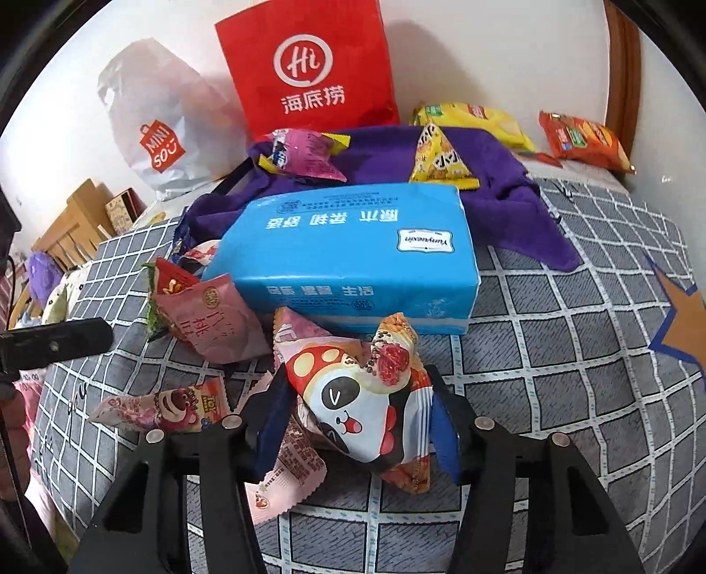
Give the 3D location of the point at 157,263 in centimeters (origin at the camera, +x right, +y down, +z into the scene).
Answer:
(-14.5, -2.7, 15.7)

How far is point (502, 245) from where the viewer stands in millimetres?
191

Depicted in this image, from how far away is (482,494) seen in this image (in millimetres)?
47

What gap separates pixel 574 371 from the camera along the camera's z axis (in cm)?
12.3

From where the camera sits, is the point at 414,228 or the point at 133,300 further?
the point at 133,300

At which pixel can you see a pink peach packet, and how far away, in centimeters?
(212, 318), 13.0 centimeters

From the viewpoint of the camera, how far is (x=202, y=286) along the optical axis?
123 millimetres

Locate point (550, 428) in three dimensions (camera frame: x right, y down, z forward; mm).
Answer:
(105, 69, 108)

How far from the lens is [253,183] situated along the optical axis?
1.046 ft

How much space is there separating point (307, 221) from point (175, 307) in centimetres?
9.0

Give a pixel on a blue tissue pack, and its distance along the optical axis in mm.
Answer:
(353,256), 129 mm

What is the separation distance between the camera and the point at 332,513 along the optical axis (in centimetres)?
9.8

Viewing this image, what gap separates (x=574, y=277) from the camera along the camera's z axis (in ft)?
0.529

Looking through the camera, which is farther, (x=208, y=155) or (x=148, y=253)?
(x=208, y=155)

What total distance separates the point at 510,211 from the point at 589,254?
0.092m

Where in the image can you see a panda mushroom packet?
(362, 406)

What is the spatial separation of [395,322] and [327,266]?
0.145 feet

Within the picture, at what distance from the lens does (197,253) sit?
0.627 ft

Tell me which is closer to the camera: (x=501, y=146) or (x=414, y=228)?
(x=414, y=228)

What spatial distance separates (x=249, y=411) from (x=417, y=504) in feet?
0.282
